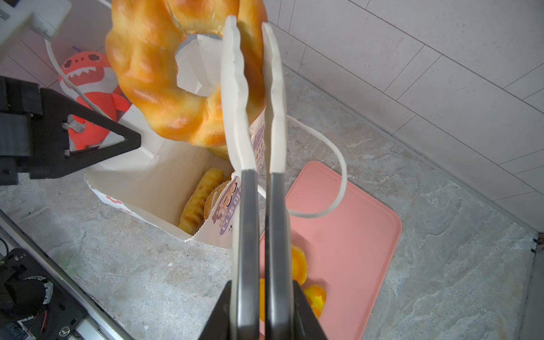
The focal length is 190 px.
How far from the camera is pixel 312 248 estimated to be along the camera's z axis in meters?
0.43

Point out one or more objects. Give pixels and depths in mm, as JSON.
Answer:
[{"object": "red shark toy", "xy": [88, 74], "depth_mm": 421}, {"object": "pink tray", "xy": [353, 235], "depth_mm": 448}]

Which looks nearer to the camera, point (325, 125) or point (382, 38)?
point (382, 38)

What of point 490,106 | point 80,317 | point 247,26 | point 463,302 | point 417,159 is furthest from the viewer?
point 417,159

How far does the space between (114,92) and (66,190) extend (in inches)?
9.38

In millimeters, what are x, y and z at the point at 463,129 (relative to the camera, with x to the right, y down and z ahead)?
(466, -119, 443)

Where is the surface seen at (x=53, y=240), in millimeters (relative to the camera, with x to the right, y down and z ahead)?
(-443, 111, 405)

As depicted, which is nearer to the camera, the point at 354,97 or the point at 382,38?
the point at 382,38

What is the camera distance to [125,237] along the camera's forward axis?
41.6cm

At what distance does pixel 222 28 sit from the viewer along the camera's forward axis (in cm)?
11.5

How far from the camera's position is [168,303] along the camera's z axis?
387 millimetres

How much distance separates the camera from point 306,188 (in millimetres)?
473

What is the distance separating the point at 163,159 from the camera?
26.2 cm

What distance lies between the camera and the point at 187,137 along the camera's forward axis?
0.430 feet

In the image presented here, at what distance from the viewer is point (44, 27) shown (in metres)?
0.16

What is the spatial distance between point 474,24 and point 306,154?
35.0 cm

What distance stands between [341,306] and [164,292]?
369 mm

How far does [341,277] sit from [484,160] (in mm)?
443
